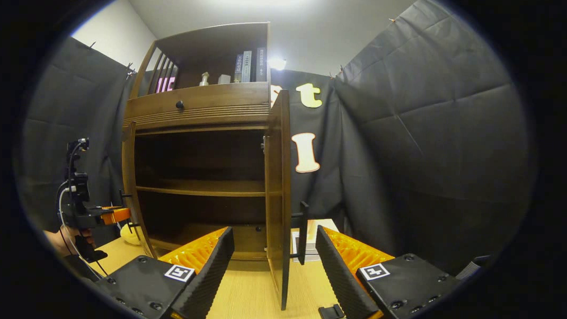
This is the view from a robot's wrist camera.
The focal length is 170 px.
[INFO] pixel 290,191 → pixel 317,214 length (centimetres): 111.5
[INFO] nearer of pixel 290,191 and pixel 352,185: pixel 290,191
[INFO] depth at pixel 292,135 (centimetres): 120.4
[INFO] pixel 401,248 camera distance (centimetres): 55.8
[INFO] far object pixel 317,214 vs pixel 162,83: pixel 317,214
